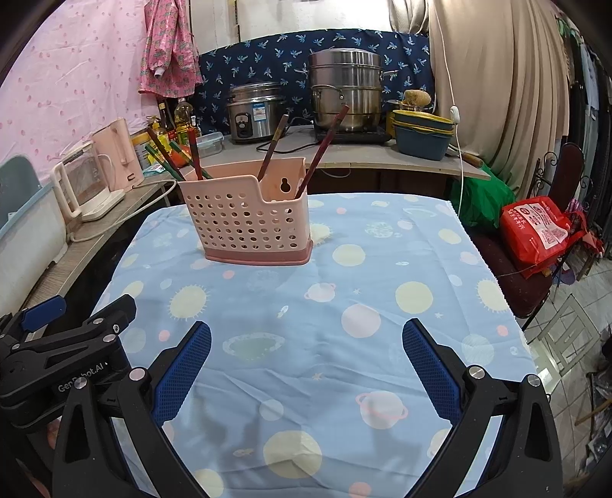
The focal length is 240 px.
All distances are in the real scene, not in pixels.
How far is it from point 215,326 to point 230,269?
105 mm

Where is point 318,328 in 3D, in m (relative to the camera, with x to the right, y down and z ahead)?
(0.013, 0.083, 0.267)

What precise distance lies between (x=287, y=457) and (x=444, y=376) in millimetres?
180

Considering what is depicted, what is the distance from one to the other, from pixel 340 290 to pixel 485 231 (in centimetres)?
85.2

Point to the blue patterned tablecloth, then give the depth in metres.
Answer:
[325,306], 0.291 metres

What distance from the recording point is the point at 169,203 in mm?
719

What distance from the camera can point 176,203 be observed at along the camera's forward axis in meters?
0.786

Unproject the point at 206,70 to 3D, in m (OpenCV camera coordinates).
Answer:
(-0.521, -0.963, 0.854)

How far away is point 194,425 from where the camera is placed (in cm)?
17.9

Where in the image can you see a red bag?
[539,229]

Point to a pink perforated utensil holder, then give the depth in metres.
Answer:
[249,222], 0.322 metres

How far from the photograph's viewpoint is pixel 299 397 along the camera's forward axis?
20.6cm

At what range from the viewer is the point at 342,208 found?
47.2 cm

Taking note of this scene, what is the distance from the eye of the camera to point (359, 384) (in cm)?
21.1

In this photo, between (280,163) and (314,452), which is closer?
(314,452)

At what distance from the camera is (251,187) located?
0.281 metres

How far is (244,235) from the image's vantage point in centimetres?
33.4

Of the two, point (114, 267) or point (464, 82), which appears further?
point (464, 82)

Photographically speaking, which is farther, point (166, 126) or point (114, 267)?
point (166, 126)

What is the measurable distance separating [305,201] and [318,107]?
0.633 m
